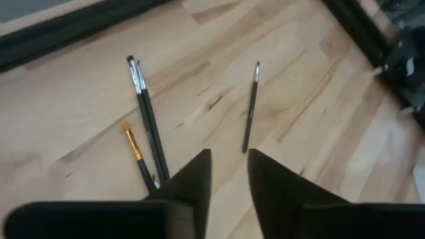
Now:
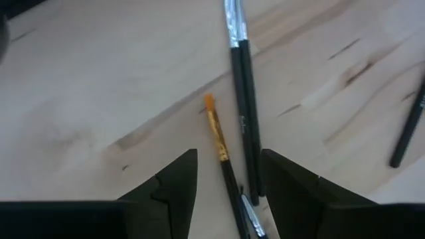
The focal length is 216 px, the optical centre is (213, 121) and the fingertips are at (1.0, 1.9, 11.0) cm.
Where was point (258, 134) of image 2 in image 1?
[160, 142]
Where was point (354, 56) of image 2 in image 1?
[211, 94]
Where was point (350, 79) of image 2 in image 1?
[210, 106]
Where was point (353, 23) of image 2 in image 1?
[208, 76]
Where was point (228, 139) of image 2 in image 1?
[141, 146]
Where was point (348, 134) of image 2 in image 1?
[215, 137]
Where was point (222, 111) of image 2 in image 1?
[135, 130]
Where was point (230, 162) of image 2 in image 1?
[143, 160]
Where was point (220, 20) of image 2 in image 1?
[129, 79]
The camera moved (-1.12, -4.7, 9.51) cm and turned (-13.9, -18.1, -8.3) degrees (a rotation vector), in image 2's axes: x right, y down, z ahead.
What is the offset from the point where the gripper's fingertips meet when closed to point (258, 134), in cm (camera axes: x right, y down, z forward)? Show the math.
Match in image 1: (160, 142)
Lens distortion: small
Corrected for the turn = (160, 142) rotated by (13.9, 18.1, 8.3) degrees = (231, 86)
Parallax in y = 86 - 134 = -48 px
Pixels from centre = 86 - 121 = -35 px
Depth = (focal length × move down - pixels from centre × move ahead) / parallax = (216 × (-4.7) - (-35) × 9.51) / (-48) = (-1015.2 - (-332.85)) / (-48) = -682.35 / (-48) = 14.2 cm
Right of the camera = (x - centre x) × depth / focal length = (258 - 213) × 14.2 / 216 = 3.0 cm
Down from the camera = (y - centre y) × depth / focal length = (134 - 121) × 14.2 / 216 = 0.9 cm
From the fingertips = (right, down, depth) - fingertips = (3.0, 0.9, 14.2) - (1.0, 1.9, 11.0) = (2.0, -1.0, 3.2) cm
Would the fingertips close on that exact spot? no
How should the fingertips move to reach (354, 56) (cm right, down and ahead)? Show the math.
Match in image 1: (211, 94)
Lens distortion: small
Corrected for the turn = (211, 94) rotated by (13.9, 18.1, 8.3) degrees = (292, 40)
Parallax in x = 292 - 354 = -62 px
Pixels from centre = 292 - 213 = 79 px
Depth = (focal length × move right - pixels from centre × move ahead) / parallax = (216 × (-1.12) - 79 × 9.51) / (-62) = (-241.92 - 751.29) / (-62) = -993.21 / (-62) = 16.0 cm
Right of the camera ≈ 10.6 cm
Down from the camera ≈ -4.9 cm
From the fingertips = (right, down, depth) - fingertips = (10.6, -4.9, 16.0) - (1.0, 1.9, 11.0) = (9.6, -6.8, 5.0) cm
Would the fingertips close on that exact spot? no
